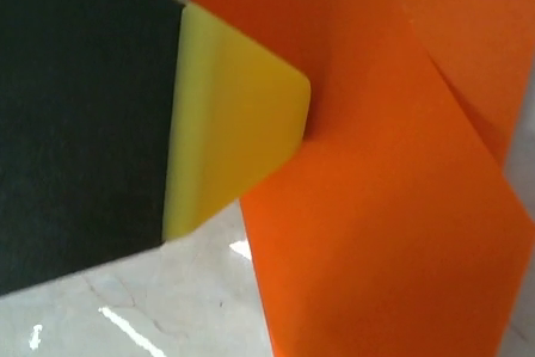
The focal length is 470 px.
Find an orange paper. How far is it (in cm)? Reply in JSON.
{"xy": [391, 234], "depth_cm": 9.1}
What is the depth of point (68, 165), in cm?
6.0
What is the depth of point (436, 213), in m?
0.086
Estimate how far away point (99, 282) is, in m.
0.148
